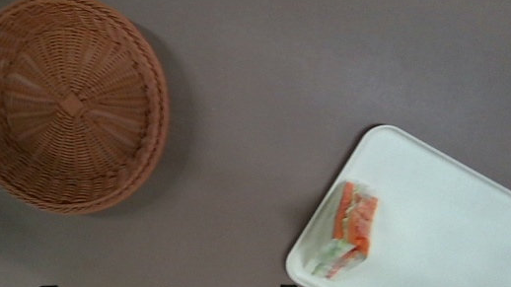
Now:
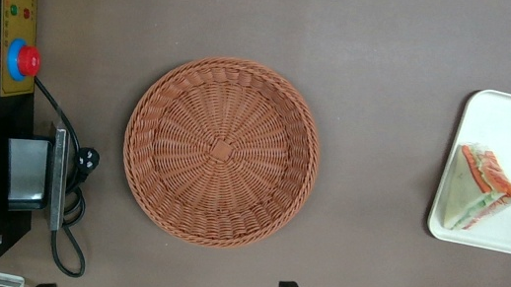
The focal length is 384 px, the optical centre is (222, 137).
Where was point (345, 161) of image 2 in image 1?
[210, 159]
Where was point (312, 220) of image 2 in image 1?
[158, 214]
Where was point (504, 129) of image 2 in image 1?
[403, 179]
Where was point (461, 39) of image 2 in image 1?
[376, 59]
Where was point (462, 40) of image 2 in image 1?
[377, 60]
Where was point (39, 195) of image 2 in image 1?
out of view
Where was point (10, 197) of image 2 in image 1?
out of view
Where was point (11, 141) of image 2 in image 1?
out of view
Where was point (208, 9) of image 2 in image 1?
out of view
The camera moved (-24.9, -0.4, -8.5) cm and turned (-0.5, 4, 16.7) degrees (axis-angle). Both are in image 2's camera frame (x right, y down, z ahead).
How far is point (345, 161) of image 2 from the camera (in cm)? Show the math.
Same point in image 1: (210, 159)
Lens distortion: small
With the camera's turn undone = (210, 159) rotated by (0.5, -4, -16.7) degrees = (190, 162)
Disparity in x = 190 - 345 = -155 px
Pixels from centre = 190 - 222 = -32 px
Depth = (focal length * move right - pixels from centre * move ahead) / disparity = (384 * (-24.9) - (-32) * (-8.5)) / (-155) = (-9561.6 - 272) / (-155) = -9833.6 / (-155) = 63.4 cm
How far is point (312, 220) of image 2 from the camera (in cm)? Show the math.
Same point in image 1: (158, 214)
Lens distortion: small
With the camera's turn undone = (158, 214) rotated by (0.5, -4, -16.7) degrees = (155, 231)
Disparity in x = 155 - 312 = -157 px
Pixels from centre = 155 - 222 = -67 px
Depth = (focal length * move right - pixels from centre * move ahead) / disparity = (384 * (-24.9) - (-67) * (-8.5)) / (-157) = (-9561.6 - 569.5) / (-157) = -10131.1 / (-157) = 64.5 cm
